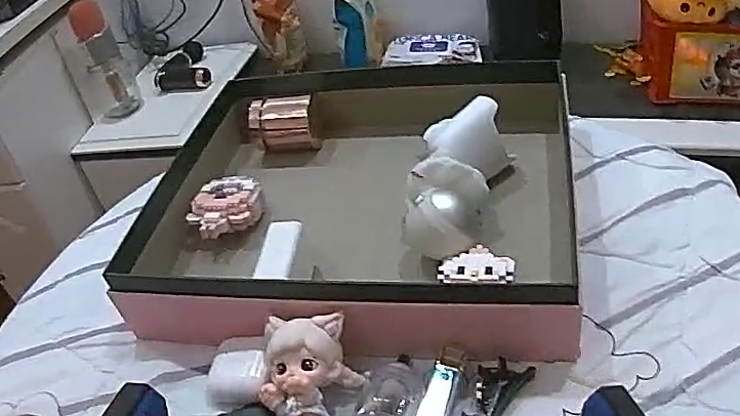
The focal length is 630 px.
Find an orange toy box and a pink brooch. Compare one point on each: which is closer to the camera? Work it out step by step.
Orange toy box: at (732, 51), depth: about 91.9 cm
Pink brooch: at (227, 207), depth: about 44.1 cm
Comparison: 44.1 < 91.9
Closer to the camera: pink brooch
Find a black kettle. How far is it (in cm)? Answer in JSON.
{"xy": [522, 0], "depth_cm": 104.8}
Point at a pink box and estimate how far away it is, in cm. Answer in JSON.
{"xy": [342, 323], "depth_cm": 33.3}
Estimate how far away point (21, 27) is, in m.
1.045
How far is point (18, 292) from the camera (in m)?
1.355
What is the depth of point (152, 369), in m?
0.379
